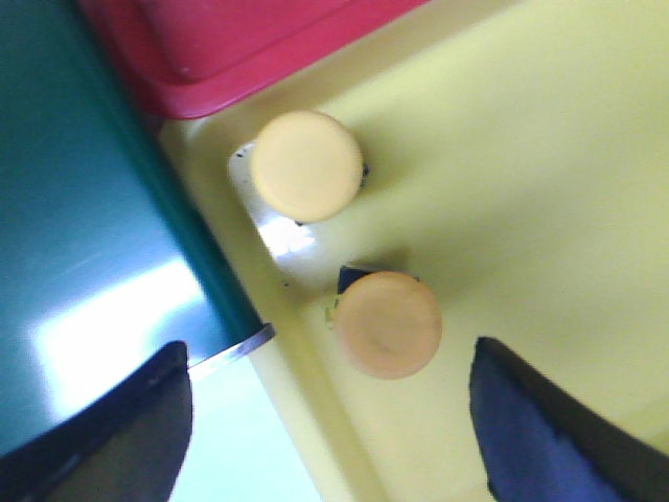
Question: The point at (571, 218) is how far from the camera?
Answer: 9.9 inches.

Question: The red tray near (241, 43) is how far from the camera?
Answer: 9.9 inches.

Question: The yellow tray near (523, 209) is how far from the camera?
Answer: 10.0 inches.

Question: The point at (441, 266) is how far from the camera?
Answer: 10.0 inches.

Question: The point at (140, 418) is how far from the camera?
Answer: 3.4 inches.

